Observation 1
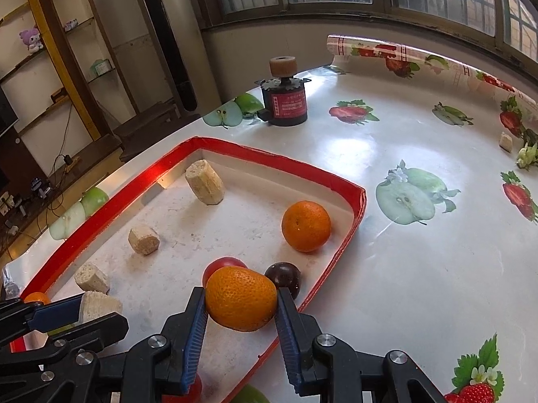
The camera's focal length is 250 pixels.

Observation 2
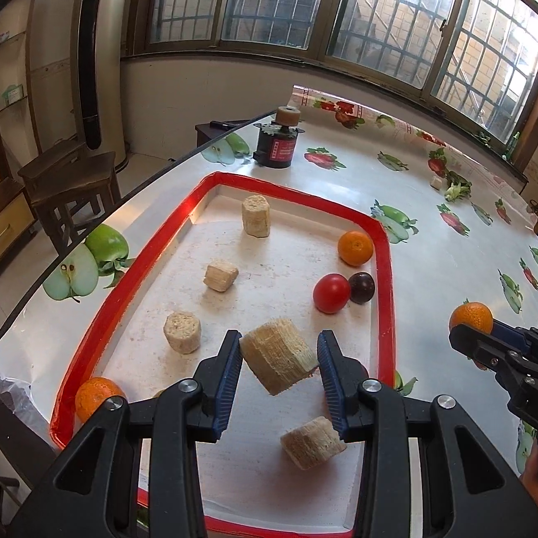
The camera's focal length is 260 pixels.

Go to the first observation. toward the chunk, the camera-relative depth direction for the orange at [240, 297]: farther
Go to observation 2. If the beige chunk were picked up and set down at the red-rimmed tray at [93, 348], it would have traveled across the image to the left.
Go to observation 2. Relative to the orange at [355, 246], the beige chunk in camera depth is closer.
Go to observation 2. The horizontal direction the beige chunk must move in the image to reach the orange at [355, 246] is right.
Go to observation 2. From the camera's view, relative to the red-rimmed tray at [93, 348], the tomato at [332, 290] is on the right.
